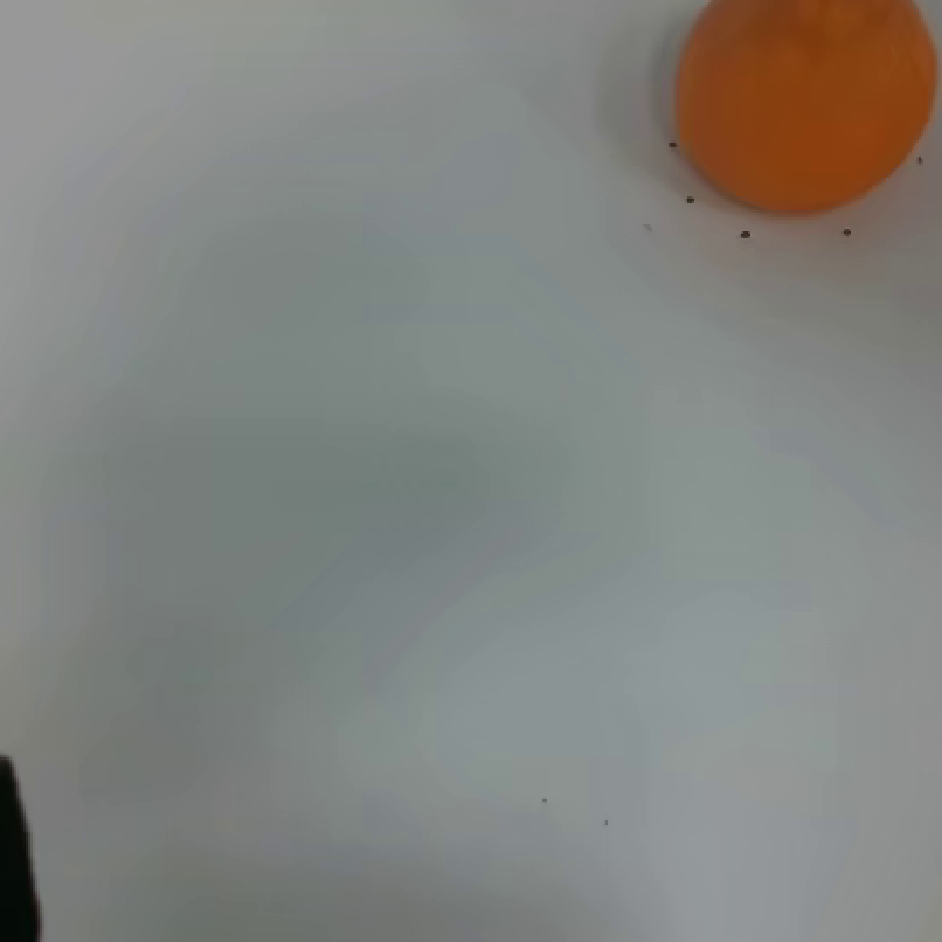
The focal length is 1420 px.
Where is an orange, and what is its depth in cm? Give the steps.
Pixel: (802, 73)
Edges: (686, 154), (920, 13)
Size in pixels = √((920 - 686)² + (154 - 13)²) = 273 px
Real size ≈ 8.3 cm
Distance from the camera = focal length · real size / size in pixels = 1420 · 8.3 / 273 = 43.2 cm
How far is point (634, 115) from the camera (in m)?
0.506
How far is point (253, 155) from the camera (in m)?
0.499
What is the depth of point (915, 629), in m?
0.387
